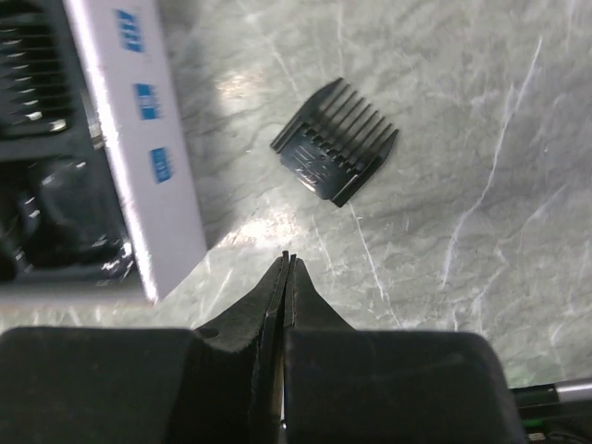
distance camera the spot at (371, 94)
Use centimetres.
18.2

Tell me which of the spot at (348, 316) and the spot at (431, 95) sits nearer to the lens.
spot at (431, 95)

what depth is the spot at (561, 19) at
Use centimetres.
16.1

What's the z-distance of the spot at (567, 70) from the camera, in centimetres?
16.7

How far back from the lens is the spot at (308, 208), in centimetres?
20.5

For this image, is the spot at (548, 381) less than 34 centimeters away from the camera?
yes

